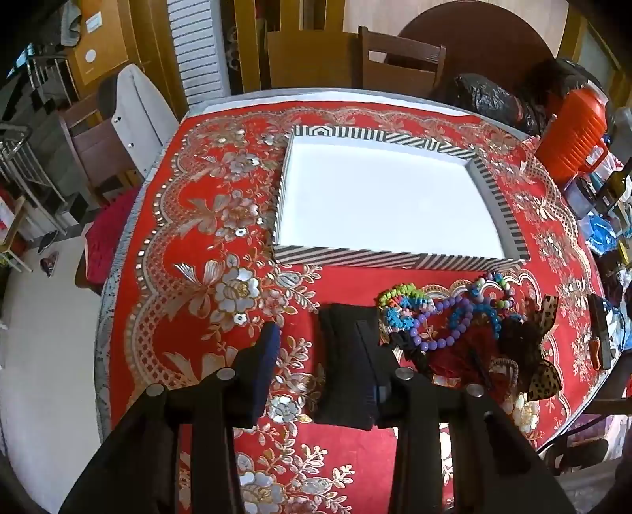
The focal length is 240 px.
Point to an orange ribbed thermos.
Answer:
[573,130]

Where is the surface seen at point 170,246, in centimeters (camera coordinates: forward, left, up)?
(26.4, 18.2, 2.4)

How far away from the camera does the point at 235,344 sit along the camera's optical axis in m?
0.21

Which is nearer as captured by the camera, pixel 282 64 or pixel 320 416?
pixel 320 416

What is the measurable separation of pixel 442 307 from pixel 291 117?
1.399ft

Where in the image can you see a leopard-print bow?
(544, 382)

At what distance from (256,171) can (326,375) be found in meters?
0.29

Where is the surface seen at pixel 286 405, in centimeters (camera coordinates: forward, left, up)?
(18.9, 2.7, -12.5)

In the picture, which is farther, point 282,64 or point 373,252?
point 282,64

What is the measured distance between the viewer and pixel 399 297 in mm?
233

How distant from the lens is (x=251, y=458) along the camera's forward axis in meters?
0.16

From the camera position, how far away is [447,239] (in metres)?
0.28

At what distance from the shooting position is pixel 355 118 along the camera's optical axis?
1.397ft

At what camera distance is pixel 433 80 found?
0.73 metres

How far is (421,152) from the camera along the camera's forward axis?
358 millimetres

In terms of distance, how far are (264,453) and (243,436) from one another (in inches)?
0.95

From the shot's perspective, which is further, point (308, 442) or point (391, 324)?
point (391, 324)

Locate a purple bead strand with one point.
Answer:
[435,344]

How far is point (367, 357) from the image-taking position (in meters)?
0.09

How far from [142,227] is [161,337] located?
0.549ft
